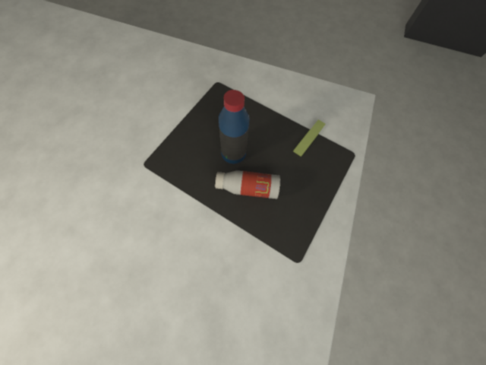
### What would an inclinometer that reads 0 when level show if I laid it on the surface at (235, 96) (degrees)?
Roughly 0 deg

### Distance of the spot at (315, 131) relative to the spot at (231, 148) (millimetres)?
Roughly 199 mm

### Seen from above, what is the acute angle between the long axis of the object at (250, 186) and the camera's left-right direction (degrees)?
Roughly 6 deg

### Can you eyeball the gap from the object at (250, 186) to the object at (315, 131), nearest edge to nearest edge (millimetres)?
Roughly 77 mm

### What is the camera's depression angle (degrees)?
Roughly 67 deg

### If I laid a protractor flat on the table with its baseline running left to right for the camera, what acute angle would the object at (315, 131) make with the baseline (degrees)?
Roughly 53 deg

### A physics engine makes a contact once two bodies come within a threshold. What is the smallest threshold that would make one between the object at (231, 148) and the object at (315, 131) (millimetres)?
Roughly 98 mm

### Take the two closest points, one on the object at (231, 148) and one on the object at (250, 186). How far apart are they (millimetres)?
Roughly 28 mm

